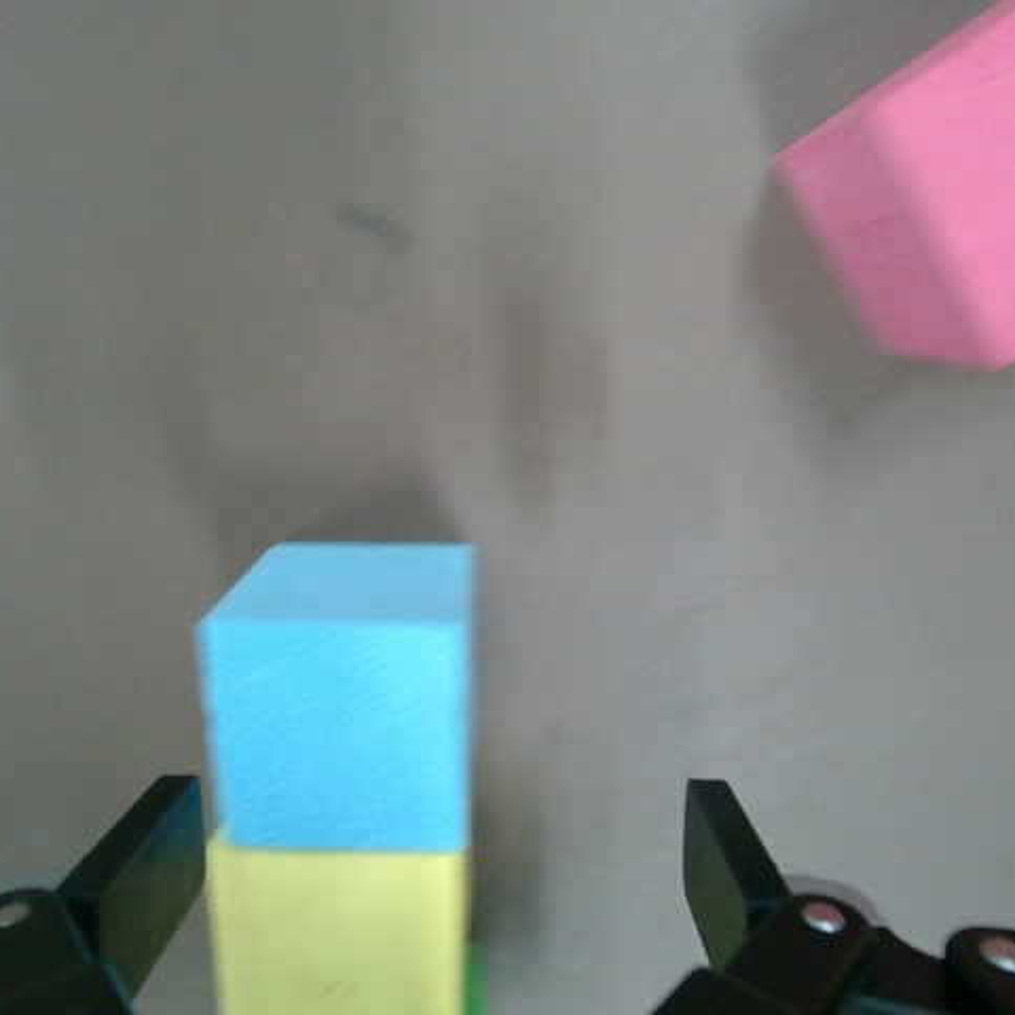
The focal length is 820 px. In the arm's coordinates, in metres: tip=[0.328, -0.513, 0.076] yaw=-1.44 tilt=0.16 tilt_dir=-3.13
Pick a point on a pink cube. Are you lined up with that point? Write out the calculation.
Pink cube: at (984, 199)
Going straight down, the gripper lands at: (450, 774)
Offset right in the image ~ 0.107 m
Offset up in the image ~ 0.119 m
Image right, in the arm's axes = (cos(yaw), sin(yaw)) = (cos(-1.44), sin(-1.44)) = (0.130, -0.991)
Image up, in the arm's axes = (-sin(yaw), cos(yaw)) = (0.991, 0.130)
Move = offset right * image right + offset up * image up = 0.107 * (0.130, -0.991) + 0.119 * (0.991, 0.130) = (0.132, -0.091) m
New position = tip + move = (0.328, -0.513) + (0.132, -0.091) = (0.460, -0.604) m
Length of the move = sqrt(0.132**2 + (-0.091)**2) = 0.160 m
Lined up (within 0.02 m)? 0.160 >= 0.02, so no
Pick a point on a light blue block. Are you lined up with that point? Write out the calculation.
Light blue block: at (335, 656)
Going straight down, the gripper lands at: (450, 774)
Offset right in the image ~ -0.024 m
Offset up in the image ~ 0.028 m
Image right, in the arm's axes = (cos(yaw), sin(yaw)) = (cos(-1.44), sin(-1.44)) = (0.130, -0.991)
Image up, in the arm's axes = (-sin(yaw), cos(yaw)) = (0.991, 0.130)
Move = offset right * image right + offset up * image up = -0.024 * (0.130, -0.991) + 0.028 * (0.991, 0.130) = (0.025, 0.027) m
New position = tip + move = (0.328, -0.513) + (0.025, 0.027) = (0.353, -0.486) m
Length of the move = sqrt(0.025**2 + 0.027**2) = 0.037 m
Lined up (within 0.02 m)? 0.037 >= 0.02, so no
